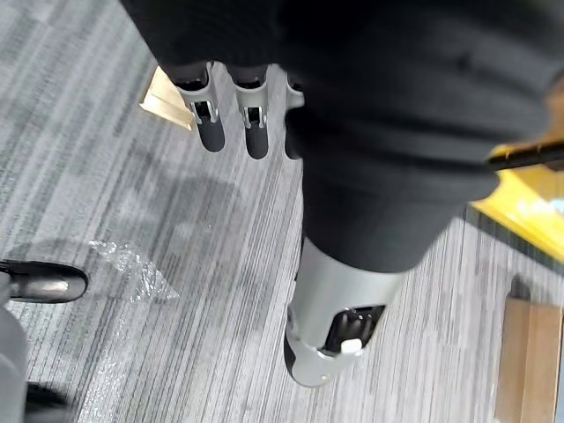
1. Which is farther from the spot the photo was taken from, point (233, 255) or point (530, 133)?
Point (233, 255) is more distant.
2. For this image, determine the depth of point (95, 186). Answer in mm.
Approximately 529 mm.
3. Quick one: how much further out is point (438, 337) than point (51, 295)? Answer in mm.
Point (438, 337) is 419 mm farther back.
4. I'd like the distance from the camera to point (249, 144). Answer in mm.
I'd estimate 202 mm.
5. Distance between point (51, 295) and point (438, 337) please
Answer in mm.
Around 1043 mm, point to point.
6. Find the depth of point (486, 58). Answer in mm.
Around 53 mm.
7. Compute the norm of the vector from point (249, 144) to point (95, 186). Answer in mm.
roughly 483 mm
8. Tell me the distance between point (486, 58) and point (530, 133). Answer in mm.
About 29 mm.
